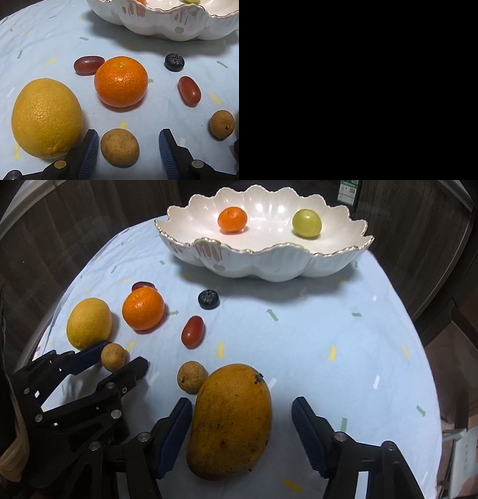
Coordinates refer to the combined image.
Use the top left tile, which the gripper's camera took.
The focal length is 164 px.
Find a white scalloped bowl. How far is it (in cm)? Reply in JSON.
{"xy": [184, 26], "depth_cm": 14.9}
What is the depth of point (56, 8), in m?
0.293
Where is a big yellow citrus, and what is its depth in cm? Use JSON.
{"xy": [47, 116], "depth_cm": 8.7}
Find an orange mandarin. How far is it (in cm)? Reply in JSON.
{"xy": [121, 84], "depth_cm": 12.5}
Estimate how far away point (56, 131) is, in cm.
8.8
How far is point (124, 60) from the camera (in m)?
0.137
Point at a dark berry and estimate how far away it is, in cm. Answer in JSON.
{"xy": [174, 61], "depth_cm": 16.7}
